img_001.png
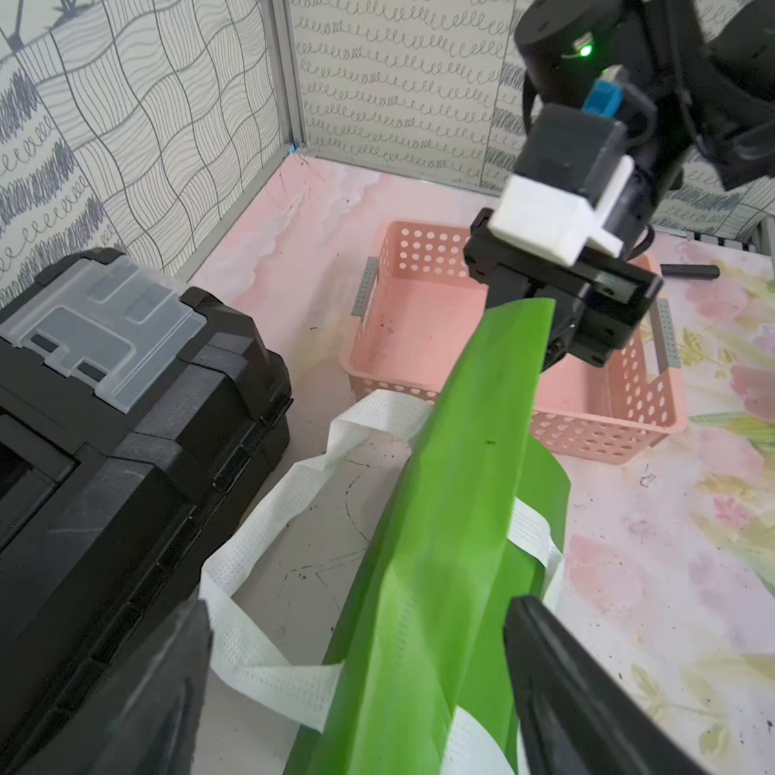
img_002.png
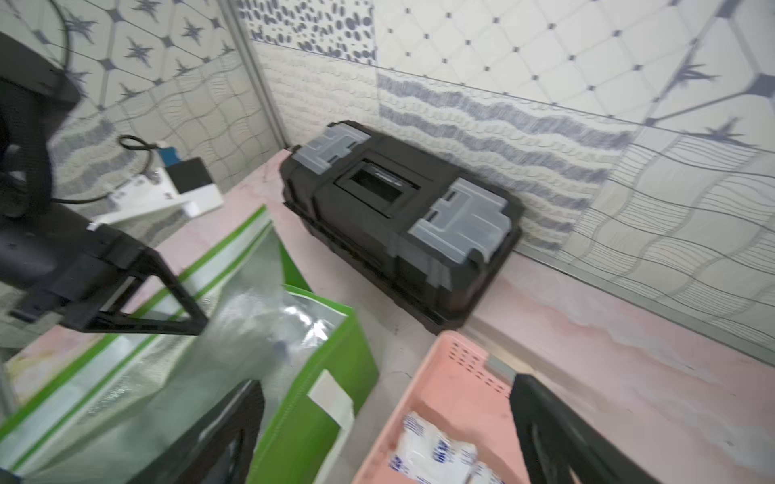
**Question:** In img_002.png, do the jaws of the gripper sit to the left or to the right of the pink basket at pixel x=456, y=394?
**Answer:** Left

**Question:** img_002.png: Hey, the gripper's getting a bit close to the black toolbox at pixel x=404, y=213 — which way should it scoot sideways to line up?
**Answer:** Right

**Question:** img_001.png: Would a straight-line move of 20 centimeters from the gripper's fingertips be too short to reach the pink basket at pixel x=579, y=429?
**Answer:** Yes

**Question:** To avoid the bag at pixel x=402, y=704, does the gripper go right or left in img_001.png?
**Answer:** Left

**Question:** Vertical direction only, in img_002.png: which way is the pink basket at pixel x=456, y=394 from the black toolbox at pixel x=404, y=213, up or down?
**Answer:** Down

